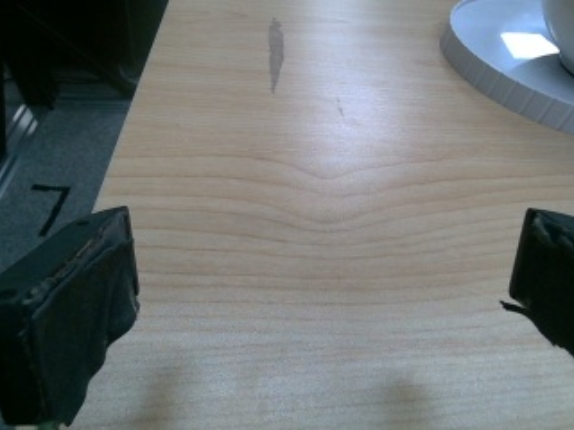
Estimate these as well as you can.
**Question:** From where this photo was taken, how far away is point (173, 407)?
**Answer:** Approximately 105 millimetres.

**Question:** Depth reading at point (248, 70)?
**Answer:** Approximately 222 millimetres.

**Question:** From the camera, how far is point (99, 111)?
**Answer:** Approximately 1396 millimetres.

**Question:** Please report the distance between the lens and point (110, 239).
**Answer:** Approximately 79 millimetres.

